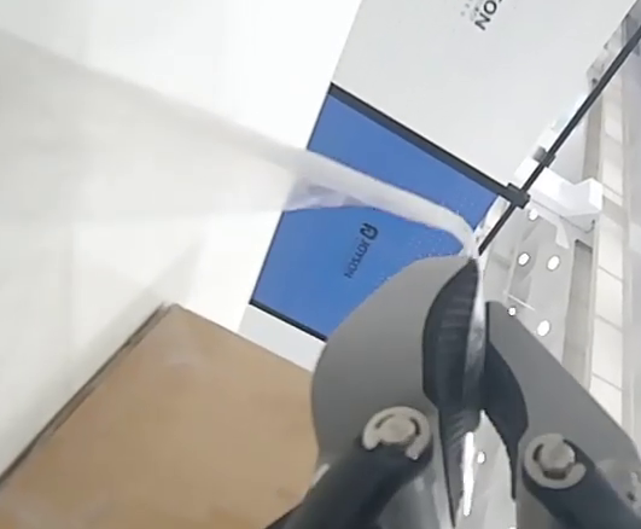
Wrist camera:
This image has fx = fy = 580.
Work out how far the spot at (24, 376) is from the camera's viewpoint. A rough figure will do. around 0.22 m
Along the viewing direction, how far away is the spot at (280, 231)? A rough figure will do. around 3.20 m
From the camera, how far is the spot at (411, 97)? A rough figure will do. around 2.48 m
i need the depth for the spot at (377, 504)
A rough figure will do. around 0.08 m
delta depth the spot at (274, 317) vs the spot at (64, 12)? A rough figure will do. around 3.47 m
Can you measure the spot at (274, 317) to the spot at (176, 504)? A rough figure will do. around 3.38 m
